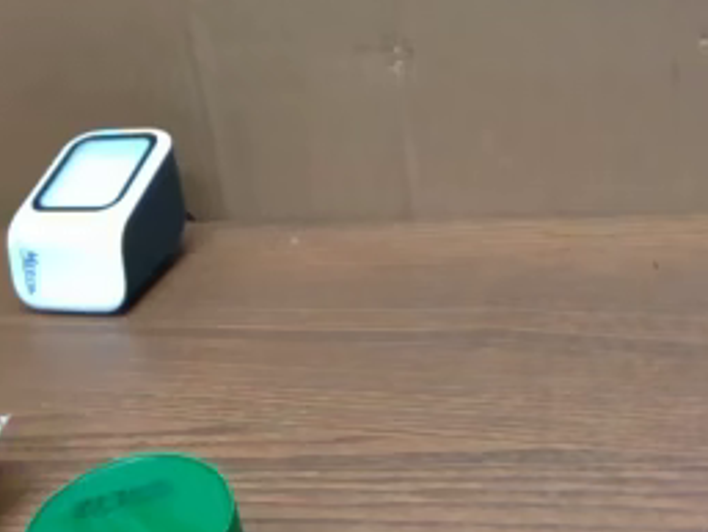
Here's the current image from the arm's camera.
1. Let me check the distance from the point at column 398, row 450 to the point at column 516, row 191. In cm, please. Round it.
27 cm or so.
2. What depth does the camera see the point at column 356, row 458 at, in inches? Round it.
About 16 in from the camera.
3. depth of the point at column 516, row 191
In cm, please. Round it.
Close to 63 cm.
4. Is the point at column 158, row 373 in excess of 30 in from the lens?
No
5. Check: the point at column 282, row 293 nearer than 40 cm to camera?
No
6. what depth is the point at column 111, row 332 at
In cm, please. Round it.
Around 56 cm.
